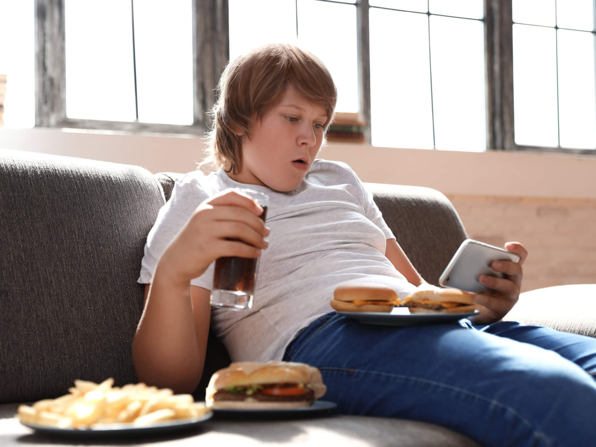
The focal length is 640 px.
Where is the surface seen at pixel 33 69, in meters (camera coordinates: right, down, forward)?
(-1.25, -0.73, 3.02)

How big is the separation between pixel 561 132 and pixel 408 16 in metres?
1.27

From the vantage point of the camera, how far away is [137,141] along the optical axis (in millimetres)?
2892

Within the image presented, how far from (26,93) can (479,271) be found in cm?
248

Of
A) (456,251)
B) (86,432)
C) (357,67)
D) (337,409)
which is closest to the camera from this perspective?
(86,432)

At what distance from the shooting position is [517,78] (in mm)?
4049

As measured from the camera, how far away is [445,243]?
1949 millimetres

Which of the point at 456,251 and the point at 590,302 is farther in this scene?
the point at 456,251

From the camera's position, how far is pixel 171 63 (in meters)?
3.30

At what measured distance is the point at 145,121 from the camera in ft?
10.6

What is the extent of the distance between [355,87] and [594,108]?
1.75 m

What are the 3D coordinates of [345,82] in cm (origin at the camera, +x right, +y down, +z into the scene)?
(27, -81, 367)

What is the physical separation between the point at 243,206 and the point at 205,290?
0.32m

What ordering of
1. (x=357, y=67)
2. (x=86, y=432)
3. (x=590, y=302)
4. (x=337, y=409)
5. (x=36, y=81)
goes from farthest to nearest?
(x=357, y=67) → (x=36, y=81) → (x=590, y=302) → (x=337, y=409) → (x=86, y=432)

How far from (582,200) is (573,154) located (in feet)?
1.28

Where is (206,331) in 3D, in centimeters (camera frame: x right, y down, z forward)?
(-18, 22, 128)

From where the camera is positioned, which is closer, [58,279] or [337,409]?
[337,409]

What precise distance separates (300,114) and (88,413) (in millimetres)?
820

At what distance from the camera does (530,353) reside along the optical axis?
952mm

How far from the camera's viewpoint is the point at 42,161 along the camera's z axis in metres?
1.40

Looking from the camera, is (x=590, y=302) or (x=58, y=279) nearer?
(x=58, y=279)

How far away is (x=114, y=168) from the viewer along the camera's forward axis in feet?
5.01

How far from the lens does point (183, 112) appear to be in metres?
3.32
